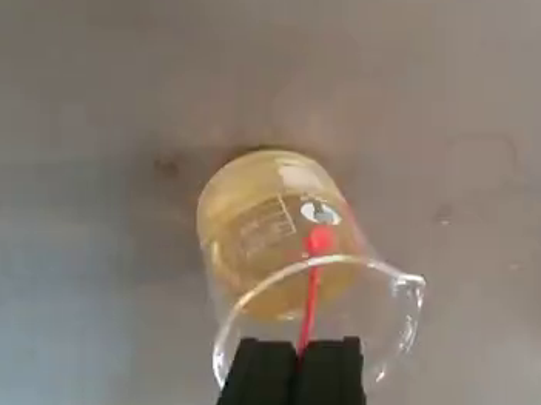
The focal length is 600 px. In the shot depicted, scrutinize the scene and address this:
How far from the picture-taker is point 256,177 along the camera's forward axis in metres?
0.258

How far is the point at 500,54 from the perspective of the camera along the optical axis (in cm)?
27.8

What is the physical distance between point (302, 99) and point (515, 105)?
114 millimetres

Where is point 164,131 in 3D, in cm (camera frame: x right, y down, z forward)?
(-4.6, -3.1, 26.8)

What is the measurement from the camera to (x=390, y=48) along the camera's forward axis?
0.873 feet

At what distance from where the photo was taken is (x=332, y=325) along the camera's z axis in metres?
0.271

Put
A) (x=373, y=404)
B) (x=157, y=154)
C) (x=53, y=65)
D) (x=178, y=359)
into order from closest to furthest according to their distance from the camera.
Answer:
(x=53, y=65), (x=157, y=154), (x=178, y=359), (x=373, y=404)

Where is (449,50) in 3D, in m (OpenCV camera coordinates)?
(0.084, -0.072, 0.272)

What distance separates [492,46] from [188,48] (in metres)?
0.143

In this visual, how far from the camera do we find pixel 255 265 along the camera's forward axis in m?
0.214

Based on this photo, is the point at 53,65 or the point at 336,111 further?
the point at 336,111

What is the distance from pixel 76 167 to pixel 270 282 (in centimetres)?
11.6

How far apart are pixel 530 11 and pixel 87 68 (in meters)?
0.202

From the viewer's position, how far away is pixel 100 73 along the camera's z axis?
0.249m

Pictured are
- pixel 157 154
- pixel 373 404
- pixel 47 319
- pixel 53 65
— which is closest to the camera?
pixel 53 65

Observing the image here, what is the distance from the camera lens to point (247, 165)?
0.885 ft

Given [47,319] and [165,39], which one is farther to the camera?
[47,319]

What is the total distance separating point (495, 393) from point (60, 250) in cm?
31.4

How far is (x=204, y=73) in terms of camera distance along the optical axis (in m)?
0.257

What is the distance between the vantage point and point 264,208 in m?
0.238

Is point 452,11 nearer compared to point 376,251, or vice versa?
point 452,11

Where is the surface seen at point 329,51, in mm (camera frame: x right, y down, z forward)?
(26, -67, 262)

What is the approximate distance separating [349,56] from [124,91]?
98 mm
